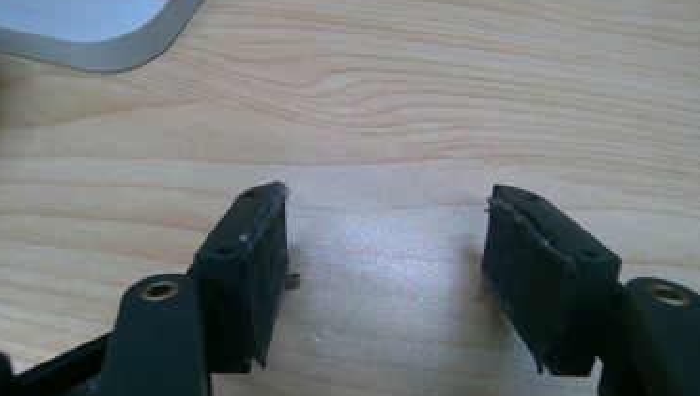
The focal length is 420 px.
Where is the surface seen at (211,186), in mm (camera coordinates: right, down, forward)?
(-40, -3, 120)

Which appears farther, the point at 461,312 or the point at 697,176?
the point at 697,176

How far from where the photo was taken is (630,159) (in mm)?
125

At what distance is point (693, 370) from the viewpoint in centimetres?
5.0

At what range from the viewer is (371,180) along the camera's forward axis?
121 mm

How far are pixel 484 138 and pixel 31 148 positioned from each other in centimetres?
13.8

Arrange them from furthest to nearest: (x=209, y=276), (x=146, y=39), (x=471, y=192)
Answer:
(x=146, y=39), (x=471, y=192), (x=209, y=276)

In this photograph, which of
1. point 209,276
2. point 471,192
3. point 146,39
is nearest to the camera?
point 209,276

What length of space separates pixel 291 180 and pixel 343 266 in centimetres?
3.0

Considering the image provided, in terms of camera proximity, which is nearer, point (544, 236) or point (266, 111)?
point (544, 236)

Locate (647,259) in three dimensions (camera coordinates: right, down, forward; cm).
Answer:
(7.9, 1.6, 10.9)

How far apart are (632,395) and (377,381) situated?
0.167 ft

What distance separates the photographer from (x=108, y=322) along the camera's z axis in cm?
10.0

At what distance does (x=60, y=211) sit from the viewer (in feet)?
0.378

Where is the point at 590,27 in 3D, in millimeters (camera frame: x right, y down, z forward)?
(90, -64, 155)

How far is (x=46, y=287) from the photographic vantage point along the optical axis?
10.4cm

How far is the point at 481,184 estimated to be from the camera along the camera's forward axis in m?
0.121

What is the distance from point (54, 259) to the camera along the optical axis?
10.8 cm

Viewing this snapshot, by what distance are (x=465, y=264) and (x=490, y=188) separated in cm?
2.6

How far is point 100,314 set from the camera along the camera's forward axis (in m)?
0.101

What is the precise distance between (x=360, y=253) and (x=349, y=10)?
9.9 centimetres

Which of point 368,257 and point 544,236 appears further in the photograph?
point 368,257
